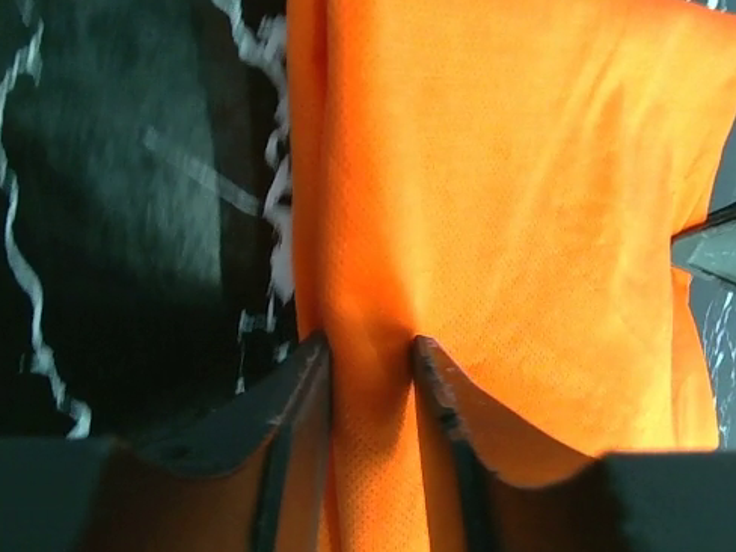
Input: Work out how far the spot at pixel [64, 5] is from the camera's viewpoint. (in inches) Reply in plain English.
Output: The camera is separated from the spot at pixel [64, 5] by 4 inches.
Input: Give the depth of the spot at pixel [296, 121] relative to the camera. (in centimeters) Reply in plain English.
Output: The distance between the lens and the spot at pixel [296, 121] is 13 centimeters.
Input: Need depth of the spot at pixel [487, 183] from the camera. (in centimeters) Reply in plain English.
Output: From the lens, the spot at pixel [487, 183] is about 17 centimeters away.
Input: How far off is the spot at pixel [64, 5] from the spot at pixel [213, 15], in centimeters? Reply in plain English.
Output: A straight line from the spot at pixel [213, 15] to the spot at pixel [64, 5] would be 3 centimeters long.
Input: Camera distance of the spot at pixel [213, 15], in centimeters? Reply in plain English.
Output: Measured from the camera, the spot at pixel [213, 15] is 12 centimeters away.
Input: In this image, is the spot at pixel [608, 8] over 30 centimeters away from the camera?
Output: No
